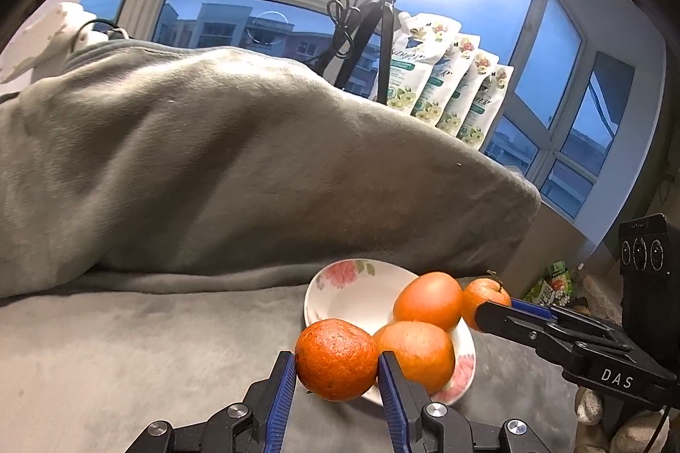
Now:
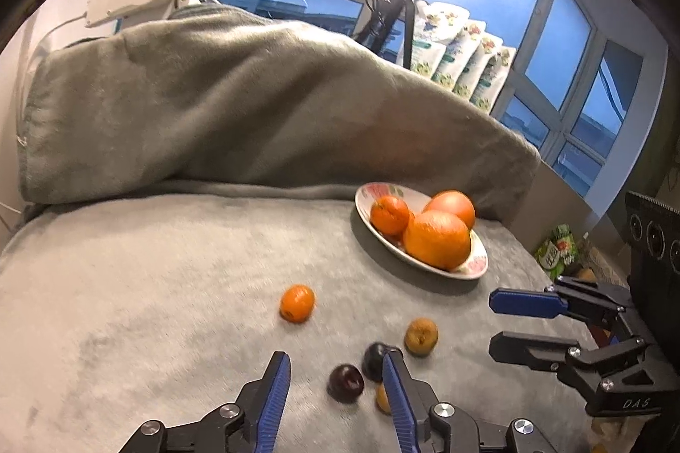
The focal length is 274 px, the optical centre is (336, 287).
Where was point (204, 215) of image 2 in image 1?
[123, 329]
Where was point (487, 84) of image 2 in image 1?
[480, 110]
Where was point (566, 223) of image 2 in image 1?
[561, 259]
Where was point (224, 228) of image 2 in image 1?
[142, 351]
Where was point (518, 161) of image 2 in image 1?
[515, 207]
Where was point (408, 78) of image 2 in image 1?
[379, 117]
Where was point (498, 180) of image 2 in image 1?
[492, 232]
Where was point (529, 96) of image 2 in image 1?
[517, 114]
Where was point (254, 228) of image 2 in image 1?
[177, 351]
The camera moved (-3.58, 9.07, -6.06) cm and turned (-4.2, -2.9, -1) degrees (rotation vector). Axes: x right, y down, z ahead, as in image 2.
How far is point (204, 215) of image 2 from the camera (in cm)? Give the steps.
In image 1: (123, 329)
Lens distortion: too large to triangulate
Estimated depth: about 24.5 cm
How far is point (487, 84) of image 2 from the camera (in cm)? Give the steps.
In image 1: (480, 110)
Lens distortion: too large to triangulate
Estimated depth: about 42.6 cm
